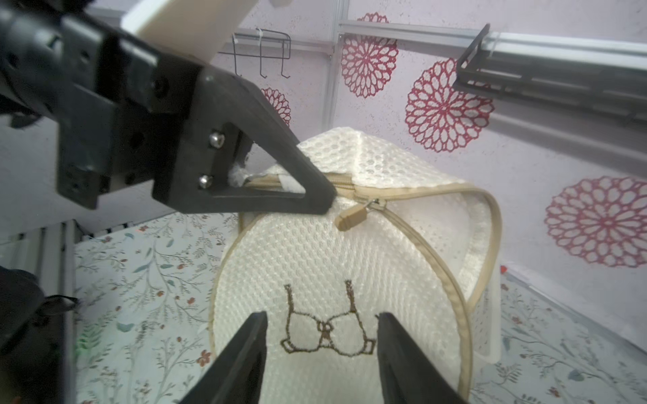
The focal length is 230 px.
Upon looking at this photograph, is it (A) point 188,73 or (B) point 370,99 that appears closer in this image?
(A) point 188,73

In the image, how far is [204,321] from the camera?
37.0cm

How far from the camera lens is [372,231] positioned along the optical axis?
0.125m

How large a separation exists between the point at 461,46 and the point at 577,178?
337 millimetres

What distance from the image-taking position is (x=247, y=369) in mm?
76

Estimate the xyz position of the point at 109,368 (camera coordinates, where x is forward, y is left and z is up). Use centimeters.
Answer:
(30.6, 28.8, -21.7)

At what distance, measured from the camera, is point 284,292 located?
0.137 metres

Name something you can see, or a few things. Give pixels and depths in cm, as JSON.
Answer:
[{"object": "embroidered bra motif", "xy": [327, 324], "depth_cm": 13.3}]

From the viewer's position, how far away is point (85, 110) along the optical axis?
81mm

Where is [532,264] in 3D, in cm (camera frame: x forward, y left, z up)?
(52.7, -49.5, -14.5)

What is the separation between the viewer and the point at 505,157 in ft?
1.682

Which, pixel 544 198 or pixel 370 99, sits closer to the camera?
pixel 544 198

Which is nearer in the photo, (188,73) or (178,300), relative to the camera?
(188,73)

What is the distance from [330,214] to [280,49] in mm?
631

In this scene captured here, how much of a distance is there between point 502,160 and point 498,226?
1.653 ft

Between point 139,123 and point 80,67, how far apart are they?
0.069 ft

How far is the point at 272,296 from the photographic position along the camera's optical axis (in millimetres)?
139

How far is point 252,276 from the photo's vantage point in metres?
0.141
